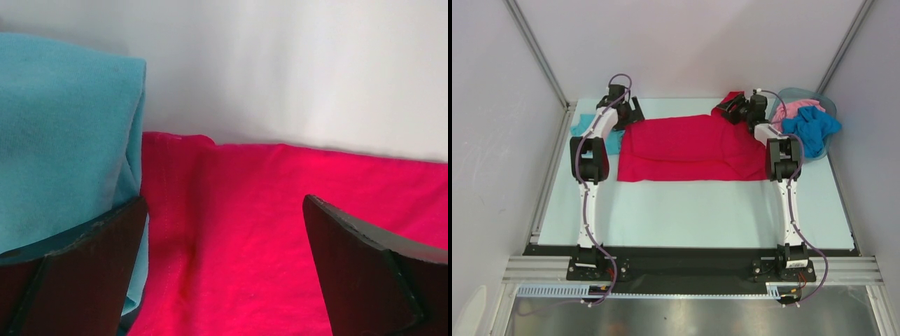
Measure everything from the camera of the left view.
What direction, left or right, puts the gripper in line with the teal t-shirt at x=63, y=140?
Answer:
Left
